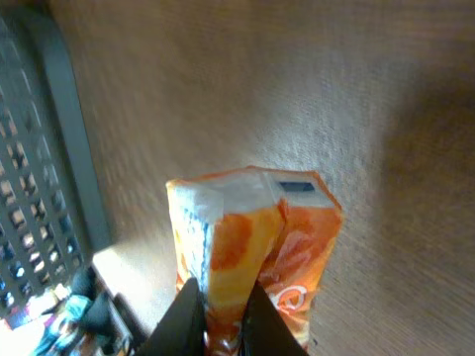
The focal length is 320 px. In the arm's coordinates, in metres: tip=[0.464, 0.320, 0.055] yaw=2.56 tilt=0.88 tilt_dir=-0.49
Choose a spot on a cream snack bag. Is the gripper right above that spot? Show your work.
Cream snack bag: at (257, 216)
Spot straight below the gripper: (332, 221)
Error right in the picture: about 0.013 m (measured parallel to the ground, though from here the point appears left of the landing spot)
Error up in the picture: about 0.035 m
Picture right, in the arm's axes = (cos(yaw), sin(yaw)) = (cos(2.56), sin(2.56)) = (-0.836, 0.549)
Picture up, in the arm's axes = (-sin(yaw), cos(yaw)) = (-0.549, -0.836)
Move = error right * picture right + error up * picture up = 0.013 * (-0.836, 0.549) + 0.035 * (-0.549, -0.836) = (-0.030, -0.022) m
Target = tip + move = (0.464, 0.320) + (-0.030, -0.022) = (0.434, 0.298) m
Length of the move = sqrt((-0.030)^2 + (-0.022)^2) = 0.037 m
Lined up (within 0.02 m)? 0.037 >= 0.02, so no
